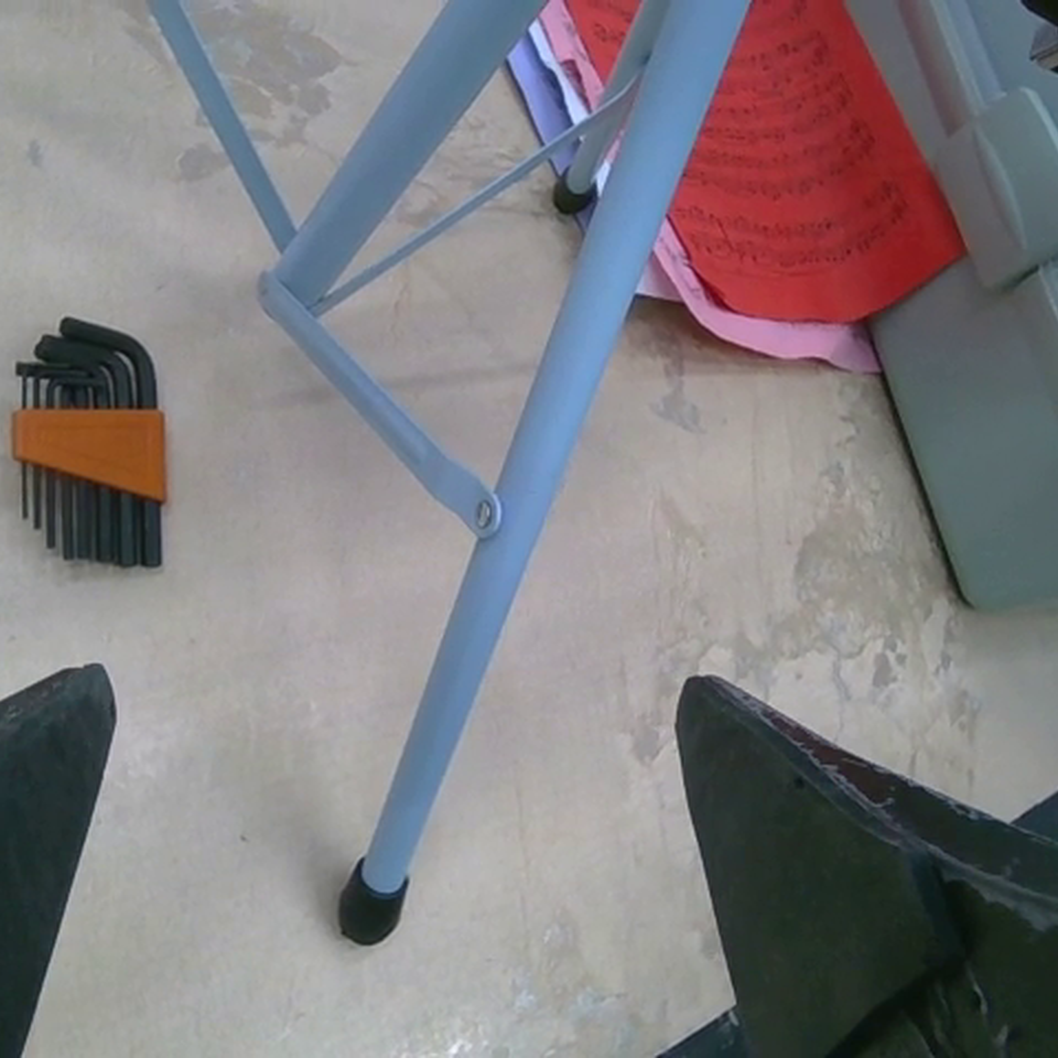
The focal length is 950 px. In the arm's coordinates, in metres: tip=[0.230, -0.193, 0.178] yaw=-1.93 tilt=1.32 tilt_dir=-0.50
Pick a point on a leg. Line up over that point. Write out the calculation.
Leg: pixel (457, 677)
Where the gripper would land: (136, 825)
Error right in the picture ≈ 0.053 m
Error up in the picture ≈ 0.029 m
Picture right, in the arm's axes = (cos(yaw), sin(yaw)) = (cos(-1.93), sin(-1.93)) = (-0.352, -0.936)
Picture up, in the arm's axes = (-sin(yaw), cos(yaw)) = (0.936, -0.352)
Move = error right × picture right + error up × picture up = 0.053 × (-0.352, -0.936) + 0.029 × (0.936, -0.352) = (0.008, -0.060) m
Target = tip + move = (0.230, -0.193) + (0.008, -0.060) = (0.238, -0.253) m
Distance to move = √(0.008² + (-0.060)²) = 0.061 m
Already lined up (within 0.02 m)? 0.061 ≥ 0.02, so no
